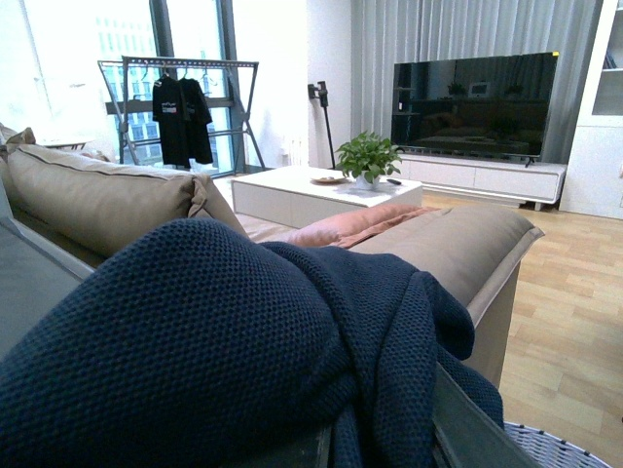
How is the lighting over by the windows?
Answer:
Very bright, somewhat overexposed
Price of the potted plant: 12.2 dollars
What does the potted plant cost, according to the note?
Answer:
The potted plant costs 12.2 dollars.
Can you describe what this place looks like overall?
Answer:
This is a bright living room with a light wooden floor, a beige sofa and a white coffee table with a leafy plant on it. A large television stands on a low white cabinet in front of pale curtains, and dark shirts hang on a rack near the windows. A dark blue knitted fabric fills much of the foreground.
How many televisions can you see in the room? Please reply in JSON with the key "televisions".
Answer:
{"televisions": 1}
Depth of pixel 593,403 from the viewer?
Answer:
~1413 millimeters
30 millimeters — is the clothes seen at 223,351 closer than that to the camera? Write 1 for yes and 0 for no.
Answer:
0
